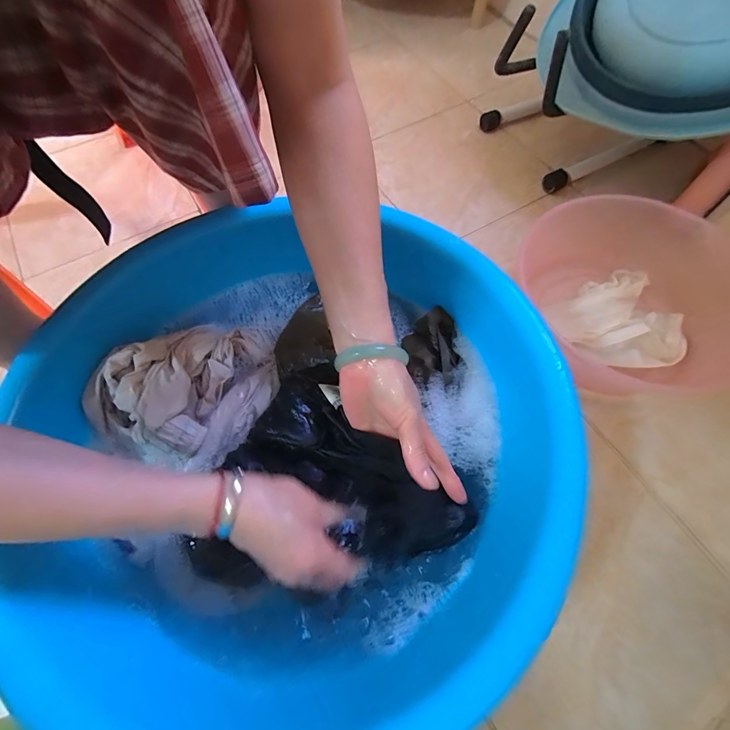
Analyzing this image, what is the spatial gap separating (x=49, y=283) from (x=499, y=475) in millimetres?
723

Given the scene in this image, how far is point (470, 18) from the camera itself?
0.886 metres

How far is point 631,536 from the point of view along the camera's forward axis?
0.425 m

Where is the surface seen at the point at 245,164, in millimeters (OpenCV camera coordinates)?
(-74, -123, 227)

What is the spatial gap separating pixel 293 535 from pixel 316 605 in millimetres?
127

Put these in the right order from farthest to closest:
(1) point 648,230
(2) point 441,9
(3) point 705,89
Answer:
(2) point 441,9 > (1) point 648,230 > (3) point 705,89

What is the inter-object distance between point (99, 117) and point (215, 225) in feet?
0.529

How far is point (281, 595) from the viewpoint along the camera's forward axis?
36.3 cm

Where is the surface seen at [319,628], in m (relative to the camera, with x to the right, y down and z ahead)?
(-0.041, 0.240, 0.337)

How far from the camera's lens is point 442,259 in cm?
41.0

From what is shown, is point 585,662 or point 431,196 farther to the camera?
point 431,196

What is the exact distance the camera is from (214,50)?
18.9 centimetres

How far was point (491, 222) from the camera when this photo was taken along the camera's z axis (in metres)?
0.644

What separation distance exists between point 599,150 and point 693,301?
0.351 metres

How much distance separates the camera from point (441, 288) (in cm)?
42.5

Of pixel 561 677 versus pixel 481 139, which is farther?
pixel 481 139

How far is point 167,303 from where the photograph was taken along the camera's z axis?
45.2 cm

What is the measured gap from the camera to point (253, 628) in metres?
0.339

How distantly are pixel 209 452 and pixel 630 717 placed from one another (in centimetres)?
48.4

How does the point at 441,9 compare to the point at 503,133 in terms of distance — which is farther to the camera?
the point at 441,9

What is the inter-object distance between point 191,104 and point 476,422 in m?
0.367

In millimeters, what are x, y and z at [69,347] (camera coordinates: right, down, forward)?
(-299, -17, 374)

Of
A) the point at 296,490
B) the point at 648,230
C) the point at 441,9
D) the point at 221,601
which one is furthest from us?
the point at 441,9
